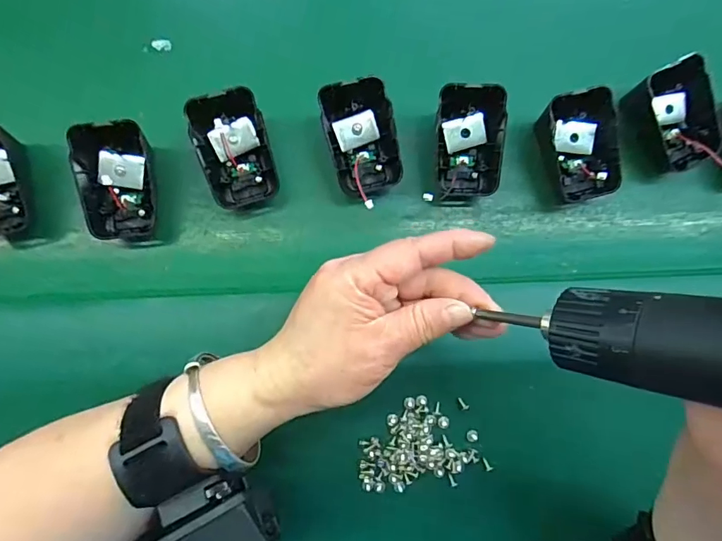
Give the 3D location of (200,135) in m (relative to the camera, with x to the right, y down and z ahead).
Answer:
(-0.102, -0.085, 0.290)

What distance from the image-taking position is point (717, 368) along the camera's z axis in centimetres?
13.9

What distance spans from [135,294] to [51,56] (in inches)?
34.65

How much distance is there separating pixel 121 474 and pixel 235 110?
0.694ft

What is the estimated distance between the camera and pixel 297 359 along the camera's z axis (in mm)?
215

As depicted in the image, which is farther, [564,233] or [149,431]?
[564,233]

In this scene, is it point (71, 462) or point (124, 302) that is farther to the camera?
point (124, 302)

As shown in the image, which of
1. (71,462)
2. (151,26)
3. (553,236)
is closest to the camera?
(71,462)

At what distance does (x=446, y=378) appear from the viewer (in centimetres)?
30.5

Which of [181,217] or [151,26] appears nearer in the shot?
[181,217]

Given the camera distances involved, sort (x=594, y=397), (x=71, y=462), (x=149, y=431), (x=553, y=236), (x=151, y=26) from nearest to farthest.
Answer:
(x=149, y=431) → (x=71, y=462) → (x=594, y=397) → (x=553, y=236) → (x=151, y=26)

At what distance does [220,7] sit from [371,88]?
837 mm

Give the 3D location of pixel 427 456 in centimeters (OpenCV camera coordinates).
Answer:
(4.3, 11.9, 29.5)

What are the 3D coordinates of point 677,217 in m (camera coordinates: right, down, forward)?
(0.225, -0.038, 0.328)

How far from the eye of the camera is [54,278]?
0.292 metres

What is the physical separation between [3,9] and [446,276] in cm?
102.0

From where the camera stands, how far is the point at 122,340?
29.8 centimetres

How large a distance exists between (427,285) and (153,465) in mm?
156

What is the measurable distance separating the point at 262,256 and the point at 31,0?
0.879 metres

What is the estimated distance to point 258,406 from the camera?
21.9 cm

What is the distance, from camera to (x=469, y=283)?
225 mm

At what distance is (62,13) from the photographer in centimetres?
87.0

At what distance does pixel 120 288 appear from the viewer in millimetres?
299
